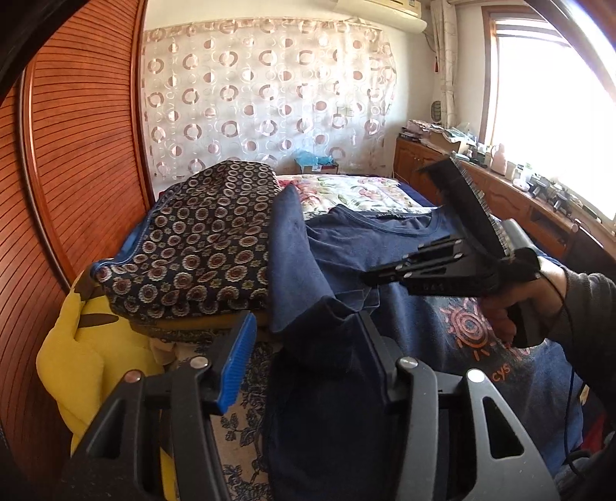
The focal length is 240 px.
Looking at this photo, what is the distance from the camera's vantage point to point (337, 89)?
65.19 inches

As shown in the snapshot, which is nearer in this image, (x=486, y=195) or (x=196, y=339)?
(x=196, y=339)

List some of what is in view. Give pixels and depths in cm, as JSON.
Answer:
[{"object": "patterned pillow", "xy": [200, 239], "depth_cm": 21.7}]

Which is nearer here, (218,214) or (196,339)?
(196,339)

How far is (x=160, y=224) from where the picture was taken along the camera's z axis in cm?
22.5

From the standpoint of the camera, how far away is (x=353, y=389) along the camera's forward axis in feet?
0.482

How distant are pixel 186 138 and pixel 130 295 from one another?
197.5cm

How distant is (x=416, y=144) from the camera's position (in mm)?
1782

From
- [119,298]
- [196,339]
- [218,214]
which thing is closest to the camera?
[119,298]

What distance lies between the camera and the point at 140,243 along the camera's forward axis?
0.200 metres

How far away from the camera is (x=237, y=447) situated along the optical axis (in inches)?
4.76

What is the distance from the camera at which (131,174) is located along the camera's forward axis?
78.4 centimetres

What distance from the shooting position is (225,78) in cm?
139.8

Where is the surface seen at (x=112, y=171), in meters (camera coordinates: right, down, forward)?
(-0.732, -0.321, 0.627)

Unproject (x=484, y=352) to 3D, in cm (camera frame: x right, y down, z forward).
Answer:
(18.3, 9.8, 17.6)

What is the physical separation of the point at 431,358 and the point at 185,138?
2104 mm

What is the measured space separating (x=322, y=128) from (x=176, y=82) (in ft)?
4.365

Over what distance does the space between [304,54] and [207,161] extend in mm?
1230
